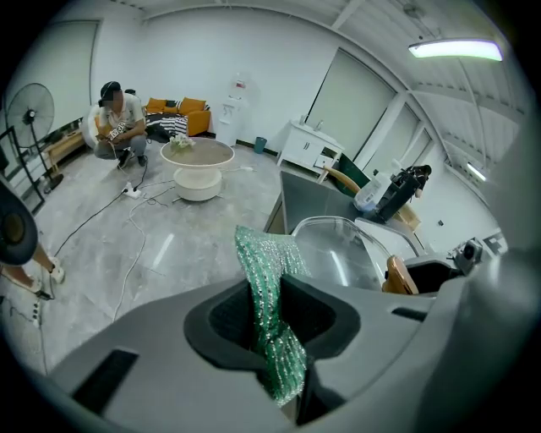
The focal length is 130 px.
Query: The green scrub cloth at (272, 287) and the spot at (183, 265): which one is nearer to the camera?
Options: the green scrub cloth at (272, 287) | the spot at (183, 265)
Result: the green scrub cloth at (272, 287)
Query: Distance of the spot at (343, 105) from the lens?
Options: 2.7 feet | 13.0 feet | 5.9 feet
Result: 5.9 feet
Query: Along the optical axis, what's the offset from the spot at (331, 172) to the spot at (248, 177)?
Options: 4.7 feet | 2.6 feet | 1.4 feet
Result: 2.6 feet
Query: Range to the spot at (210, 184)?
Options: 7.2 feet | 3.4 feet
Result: 3.4 feet
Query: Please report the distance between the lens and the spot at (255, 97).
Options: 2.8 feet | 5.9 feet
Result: 5.9 feet
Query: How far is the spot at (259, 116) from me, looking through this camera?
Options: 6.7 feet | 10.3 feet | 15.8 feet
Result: 6.7 feet
